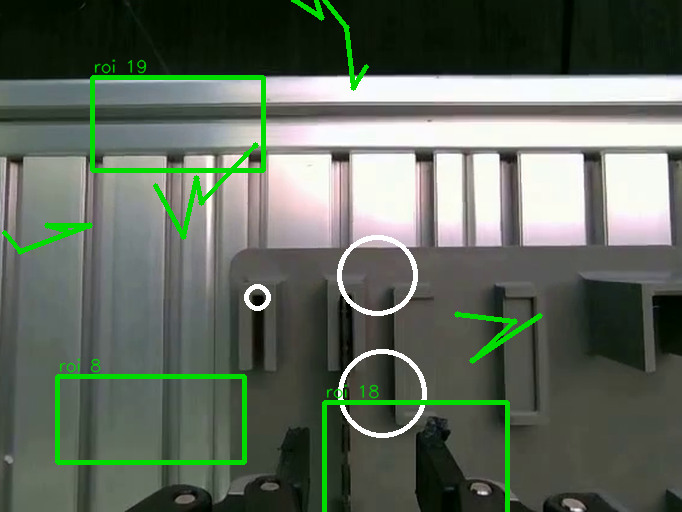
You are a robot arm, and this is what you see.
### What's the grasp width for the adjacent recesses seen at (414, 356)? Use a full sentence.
The physical width of the adjacent recesses seen at (414, 356) comes out to 0.7 inches.

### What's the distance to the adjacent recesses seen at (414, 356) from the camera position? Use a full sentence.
The adjacent recesses seen at (414, 356) is at a depth of 8.2 inches.

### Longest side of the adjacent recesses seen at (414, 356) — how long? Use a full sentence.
The estimate for the length of the adjacent recesses seen at (414, 356) is 2.4 inches.

